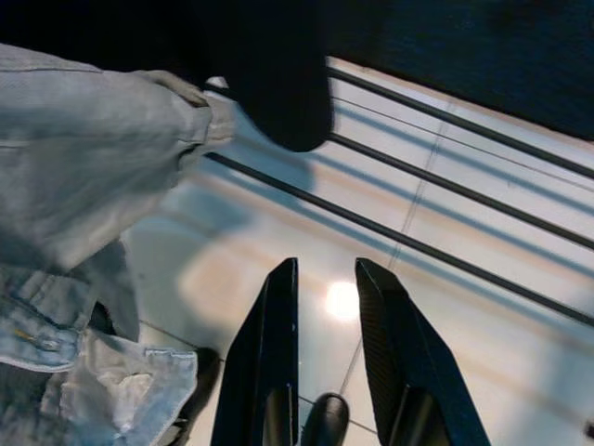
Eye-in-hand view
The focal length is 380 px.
(1) Less than 0.3 metres between the lens and the white tiled floor at x=445, y=280?
(1) Yes (2) No
Solution: (2)
(2) What distance is the point at x=500, y=123 from the camera at?
(1) 0.719 metres (2) 0.172 metres (3) 0.447 metres (4) 0.277 metres
Solution: (1)
(3) Depth difference? the point at x=308, y=203 vs. the point at x=80, y=202.
(1) 0.927 metres (2) 0.276 metres (3) 0.506 metres (4) 0.151 metres
Solution: (3)
(4) Order the point at x=478, y=151 and the point at x=488, y=371 by distance to the camera: which is closest?
(1) the point at x=488, y=371 (2) the point at x=478, y=151
Solution: (1)
